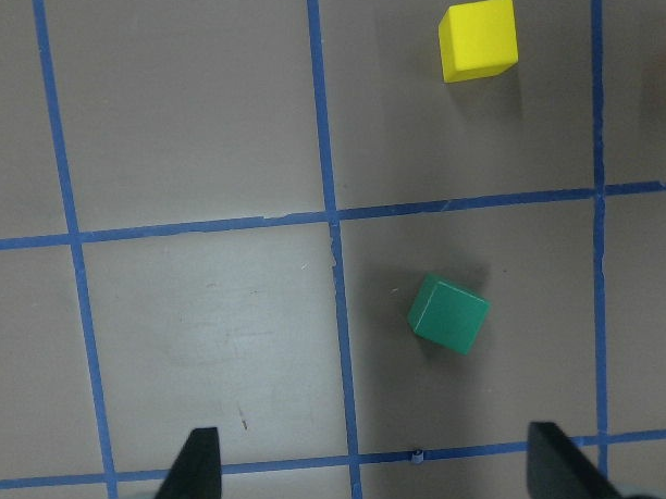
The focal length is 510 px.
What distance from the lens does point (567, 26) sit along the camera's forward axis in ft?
1.407

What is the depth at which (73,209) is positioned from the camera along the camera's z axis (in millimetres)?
465

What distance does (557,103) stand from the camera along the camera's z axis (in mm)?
440

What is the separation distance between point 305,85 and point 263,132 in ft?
0.177

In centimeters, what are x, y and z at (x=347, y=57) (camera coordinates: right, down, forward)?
(1.3, -16.5, 43.7)

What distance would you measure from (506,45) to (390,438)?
1.204 ft

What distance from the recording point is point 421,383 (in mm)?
487

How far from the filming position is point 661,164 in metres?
0.447

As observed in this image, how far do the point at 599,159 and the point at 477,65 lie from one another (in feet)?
0.486

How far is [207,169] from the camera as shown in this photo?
0.456 meters

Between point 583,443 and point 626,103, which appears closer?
point 626,103

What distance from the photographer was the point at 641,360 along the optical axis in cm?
48.0

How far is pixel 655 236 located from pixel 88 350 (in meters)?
0.538

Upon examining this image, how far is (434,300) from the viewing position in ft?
1.378

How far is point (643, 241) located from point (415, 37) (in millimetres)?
276

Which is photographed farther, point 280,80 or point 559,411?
point 559,411

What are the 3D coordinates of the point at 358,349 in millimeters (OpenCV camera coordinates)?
(24, 95, 482)

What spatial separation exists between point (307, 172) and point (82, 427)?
0.335 metres

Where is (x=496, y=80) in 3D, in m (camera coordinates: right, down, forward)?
(0.141, -0.145, 0.438)

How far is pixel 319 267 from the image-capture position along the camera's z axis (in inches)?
18.52

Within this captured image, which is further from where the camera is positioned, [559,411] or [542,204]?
[559,411]
